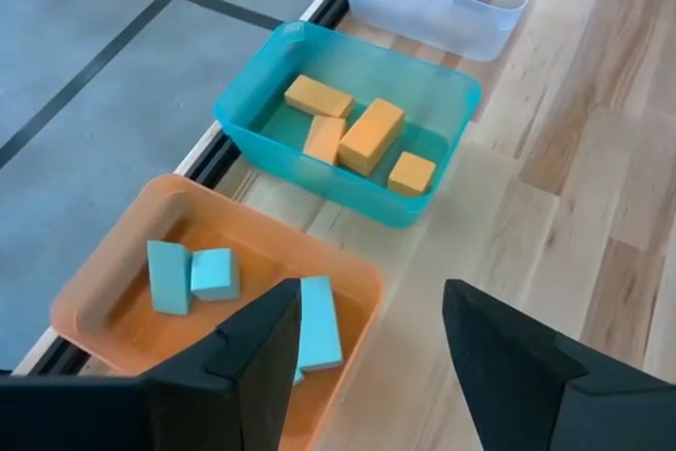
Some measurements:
- jaw tip to the green tray near <296, 129> distance: 11.9 in
